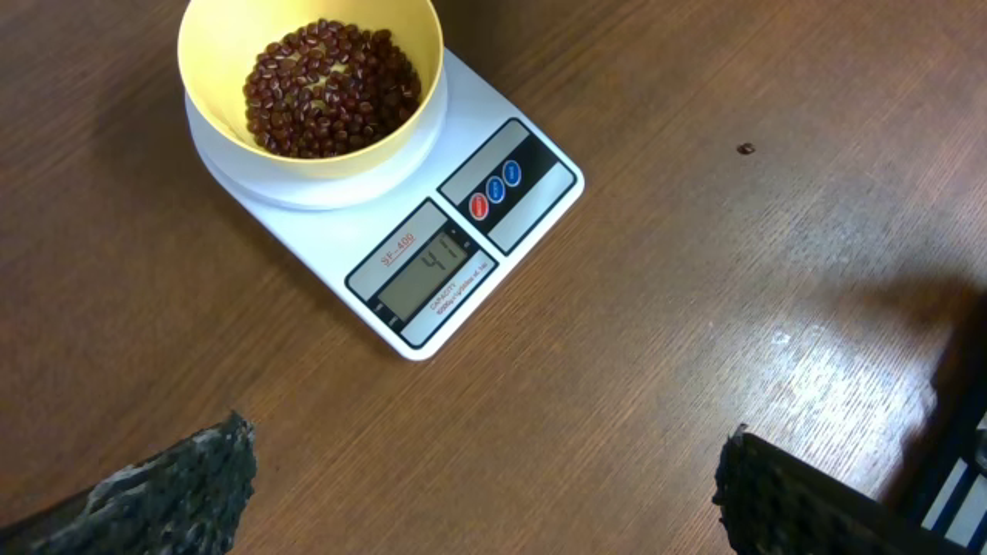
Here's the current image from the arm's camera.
- Do I correct left or right to get aligned with the scale at pixel <427, 276>?
- left
- Do I correct left or right to get aligned with the bowl at pixel <316, 93>?
- left
- Do I correct left or right to get aligned with the single stray bean at pixel <745, 150>?
- right
- After a 12 cm push forward along its pointing axis, is the end effector still shy of the bowl at pixel <316, 93>? Write 1 for yes and 0 for no.
- 1
- How far must the end effector move forward until its tips are level with the single stray bean at pixel <745, 150> (centimetres)?
- around 27.2 cm
- The scale at pixel <427, 276>: still ahead of the fingertips after they advance 40 cm in the direction they face? Write 1 for yes and 0 for no.
- 0
- To aim the TCP right at the bowl at pixel <316, 93>, is that up or down in the image?
- up
